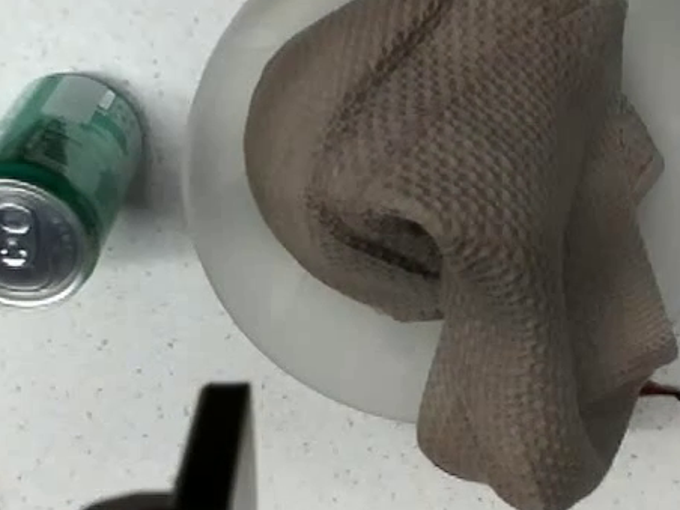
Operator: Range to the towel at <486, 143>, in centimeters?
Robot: About 35.1 cm from the camera.
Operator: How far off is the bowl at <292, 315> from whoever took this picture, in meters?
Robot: That's 0.434 m.
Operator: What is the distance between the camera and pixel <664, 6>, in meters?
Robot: Approximately 0.372 m.
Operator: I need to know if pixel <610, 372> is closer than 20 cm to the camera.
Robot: Nope
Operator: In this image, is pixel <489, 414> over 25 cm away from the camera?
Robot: Yep
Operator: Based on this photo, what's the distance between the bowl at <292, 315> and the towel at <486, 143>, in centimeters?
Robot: Just about 12.1 cm.
